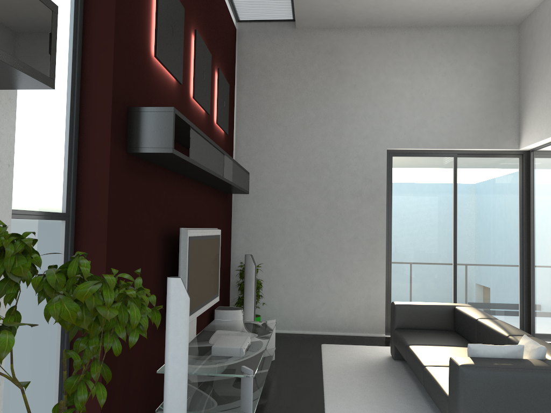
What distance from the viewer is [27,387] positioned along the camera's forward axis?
243 cm

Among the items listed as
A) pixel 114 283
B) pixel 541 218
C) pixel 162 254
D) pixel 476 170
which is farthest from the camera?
pixel 476 170

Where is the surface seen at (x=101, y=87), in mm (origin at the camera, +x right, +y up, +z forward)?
(-1046, 718, 2876)

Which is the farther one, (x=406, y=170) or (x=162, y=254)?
(x=406, y=170)

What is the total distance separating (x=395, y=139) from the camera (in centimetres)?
693

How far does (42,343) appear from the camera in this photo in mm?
2550

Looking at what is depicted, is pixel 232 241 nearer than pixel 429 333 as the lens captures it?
No

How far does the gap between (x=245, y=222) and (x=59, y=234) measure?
4406 millimetres

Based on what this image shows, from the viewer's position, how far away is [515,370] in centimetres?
302

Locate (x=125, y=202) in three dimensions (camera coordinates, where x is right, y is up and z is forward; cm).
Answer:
(-97, 3, 310)

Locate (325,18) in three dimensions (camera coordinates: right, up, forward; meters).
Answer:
(0.70, 2.67, 6.75)

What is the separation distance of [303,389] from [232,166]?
2.43 meters

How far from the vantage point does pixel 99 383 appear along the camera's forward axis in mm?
1099

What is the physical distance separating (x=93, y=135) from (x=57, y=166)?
311mm

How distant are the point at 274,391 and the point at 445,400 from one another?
1.66m

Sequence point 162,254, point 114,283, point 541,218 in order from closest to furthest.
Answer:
point 114,283 → point 162,254 → point 541,218

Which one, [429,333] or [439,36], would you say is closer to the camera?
[429,333]

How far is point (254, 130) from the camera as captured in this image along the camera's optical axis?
23.3 feet

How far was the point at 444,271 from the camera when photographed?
22.6 feet

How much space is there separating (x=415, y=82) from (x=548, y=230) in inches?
107

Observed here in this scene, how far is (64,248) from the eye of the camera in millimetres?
2760

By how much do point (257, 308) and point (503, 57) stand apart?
16.7ft

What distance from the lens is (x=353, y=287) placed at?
22.5 feet
